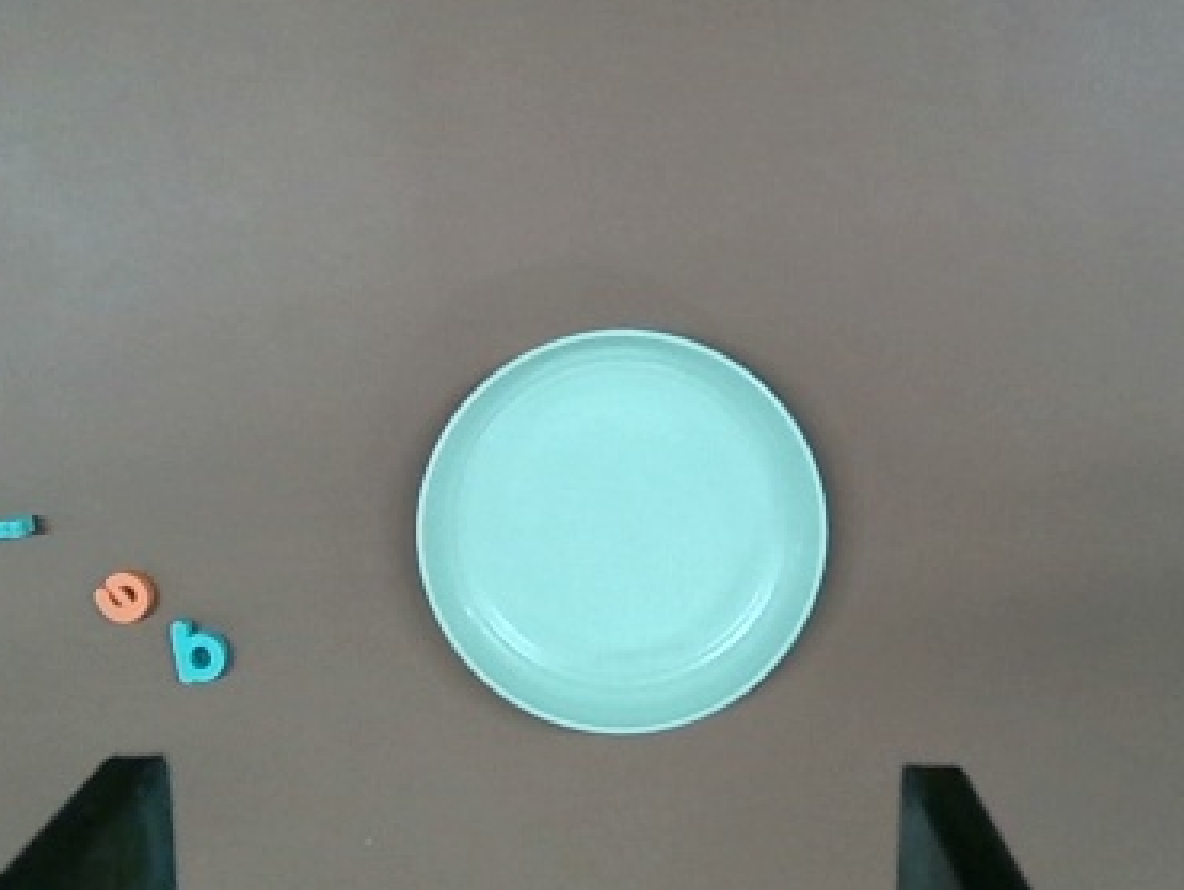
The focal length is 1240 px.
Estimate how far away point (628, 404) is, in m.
0.619
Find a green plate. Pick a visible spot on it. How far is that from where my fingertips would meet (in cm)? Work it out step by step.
Where the fingertips would meet: at (547, 792), depth ≈ 16.4 cm
Green plate: at (625, 504), depth ≈ 62.2 cm
Ahead = object depth - fingertip depth = 62.2 - 16.4 = 45.8 cm
Right of the fingertips ≈ 0.9 cm
Down from the fingertips ≈ 2.2 cm
Distance = √(ahead² + right² + down²) = √(45.8² + 0.9² + 2.2²) = 45.9 cm
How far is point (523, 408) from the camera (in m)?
0.616
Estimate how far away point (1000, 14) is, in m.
0.610
